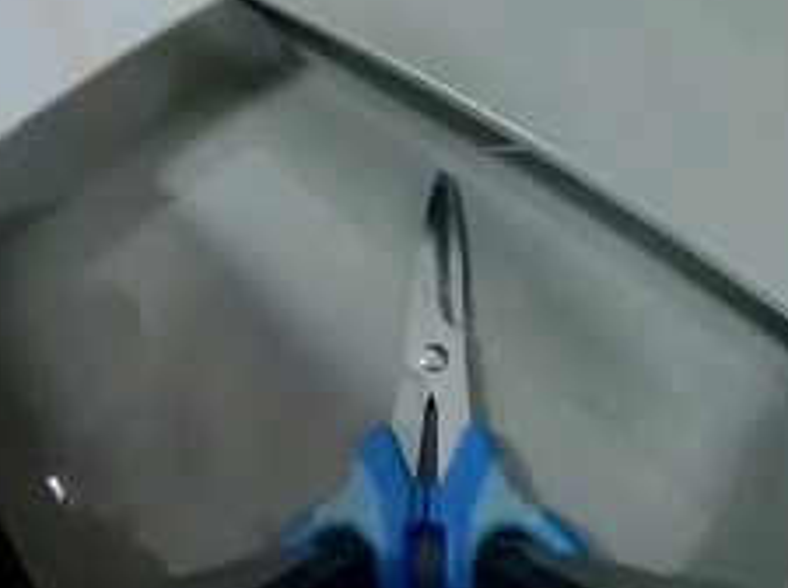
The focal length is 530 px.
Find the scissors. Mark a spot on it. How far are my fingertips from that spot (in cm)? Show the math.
Where the fingertips would meet: at (409, 538), depth ≈ 10.7 cm
Scissors: at (429, 477), depth ≈ 11.4 cm
Forward = object depth − fingertip depth = 11.4 − 10.7 = 0.7 cm
Right of the fingertips ≈ 0.4 cm
Down from the fingertips ≈ -1.1 cm
Total distance = √(forward² + right² + down²) = √(0.7² + 0.4² + (-1.1)²) = 1.4 cm
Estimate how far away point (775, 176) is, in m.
0.111
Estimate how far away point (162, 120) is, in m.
0.181
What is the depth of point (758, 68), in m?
0.132
